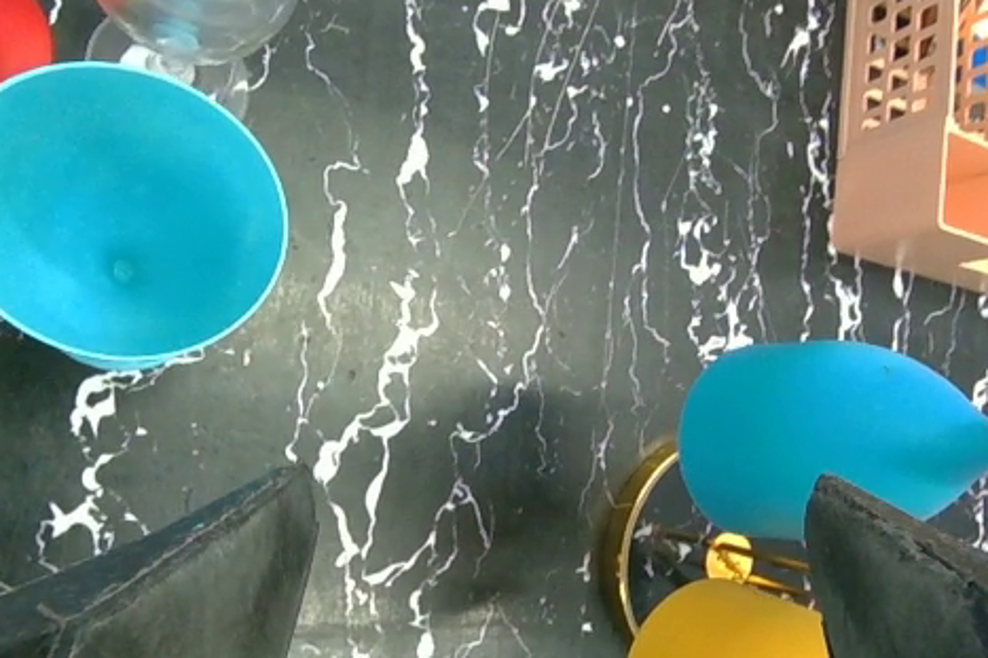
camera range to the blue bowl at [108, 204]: 288 millimeters
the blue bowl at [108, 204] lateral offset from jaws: 159 millimeters to the left
